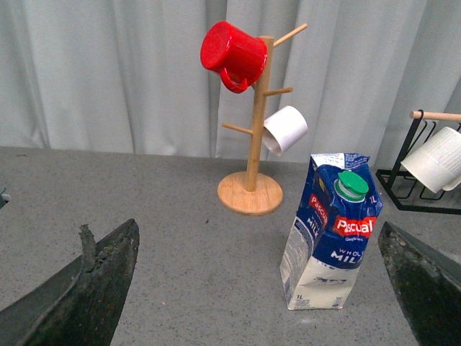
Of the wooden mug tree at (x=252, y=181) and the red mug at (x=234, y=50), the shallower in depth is the red mug.
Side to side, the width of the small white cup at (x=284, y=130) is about 8.7 cm.
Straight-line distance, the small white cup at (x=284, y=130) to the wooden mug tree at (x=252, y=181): 12.1 cm.
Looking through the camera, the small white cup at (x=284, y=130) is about 49.7 cm away.
